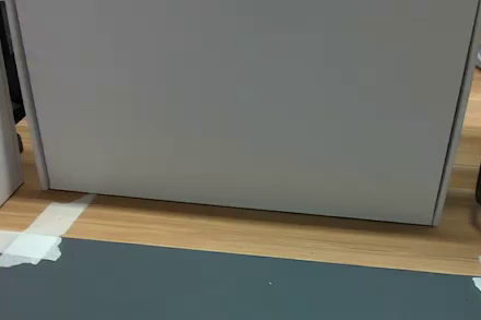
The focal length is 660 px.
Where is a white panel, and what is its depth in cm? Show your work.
Position in the image: (247, 103)
Edge pixels: (27, 111), (465, 111)
Size in pixels = 465 - 27 = 438 px
Actual size ≈ 35.3 cm
Depth = focal length · actual size / size in pixels = 660 · 35.3 / 438 = 53.2 cm
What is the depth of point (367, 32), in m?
0.491
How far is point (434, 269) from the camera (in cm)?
52.8
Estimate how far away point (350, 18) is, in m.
0.486
